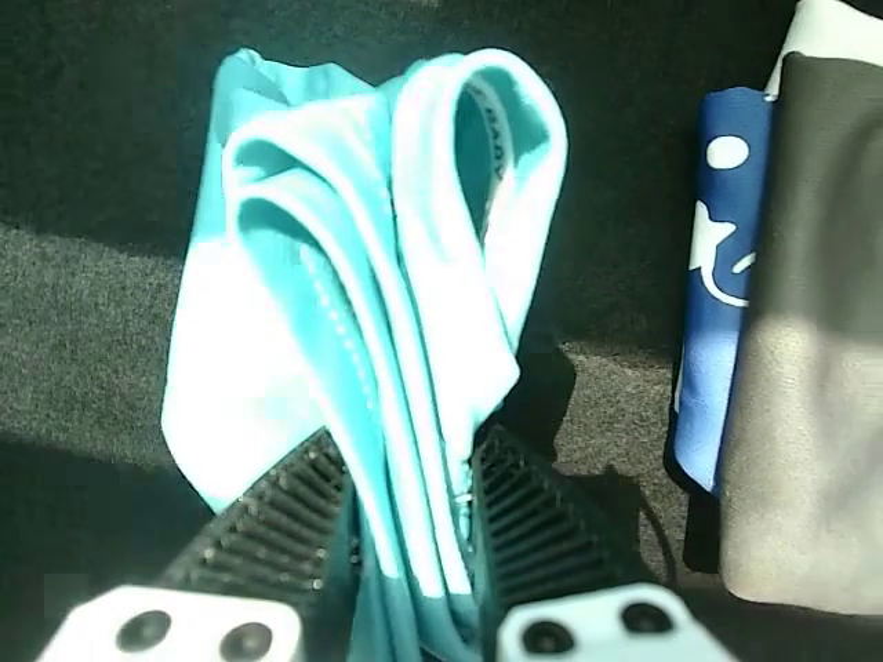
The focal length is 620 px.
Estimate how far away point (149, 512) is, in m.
0.26
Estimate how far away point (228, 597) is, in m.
0.08
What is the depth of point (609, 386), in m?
0.24
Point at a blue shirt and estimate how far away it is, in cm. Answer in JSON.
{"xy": [719, 276], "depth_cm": 19.6}
